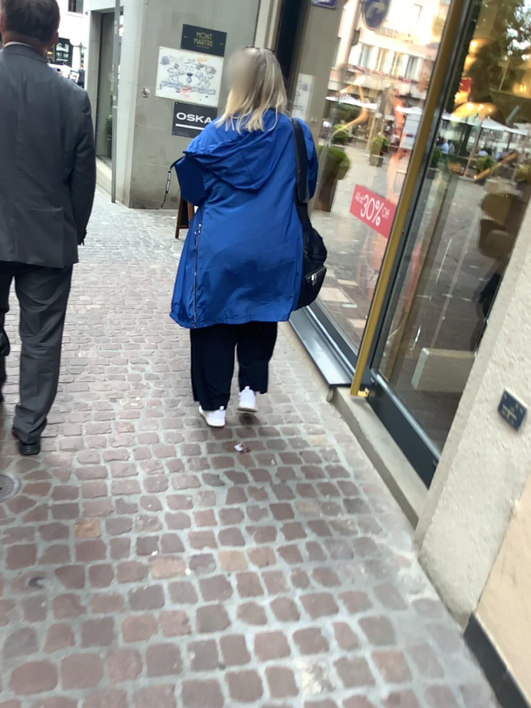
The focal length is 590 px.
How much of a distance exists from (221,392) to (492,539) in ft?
4.69

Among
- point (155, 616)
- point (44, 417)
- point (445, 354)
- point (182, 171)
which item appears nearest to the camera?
point (155, 616)

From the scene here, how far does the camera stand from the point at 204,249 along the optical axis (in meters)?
2.31

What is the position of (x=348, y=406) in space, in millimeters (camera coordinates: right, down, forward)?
(427, 307, 2984)

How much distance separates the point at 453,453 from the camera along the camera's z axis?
187 cm

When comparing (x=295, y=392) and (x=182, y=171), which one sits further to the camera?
(x=295, y=392)

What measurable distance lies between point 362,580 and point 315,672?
405 mm

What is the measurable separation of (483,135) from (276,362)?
1.74 meters

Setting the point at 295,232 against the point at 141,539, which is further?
the point at 295,232

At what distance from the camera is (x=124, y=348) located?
137 inches

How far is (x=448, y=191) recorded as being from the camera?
8.66ft

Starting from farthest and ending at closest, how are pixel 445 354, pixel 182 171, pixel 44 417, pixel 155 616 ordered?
pixel 445 354 > pixel 44 417 > pixel 182 171 > pixel 155 616

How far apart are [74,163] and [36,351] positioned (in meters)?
0.72

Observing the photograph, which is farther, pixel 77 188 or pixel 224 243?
pixel 224 243

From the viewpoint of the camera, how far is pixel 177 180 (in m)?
2.35

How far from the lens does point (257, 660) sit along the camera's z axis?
5.18ft

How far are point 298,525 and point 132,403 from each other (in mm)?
1120

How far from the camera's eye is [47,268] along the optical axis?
216 cm

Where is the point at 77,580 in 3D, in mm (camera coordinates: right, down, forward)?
(-563, 705, 1763)

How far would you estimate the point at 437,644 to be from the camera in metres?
1.71

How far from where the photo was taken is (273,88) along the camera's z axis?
2.15 meters

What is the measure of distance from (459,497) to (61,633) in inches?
48.2

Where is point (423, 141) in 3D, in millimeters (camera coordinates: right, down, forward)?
(698, -903, 2580)
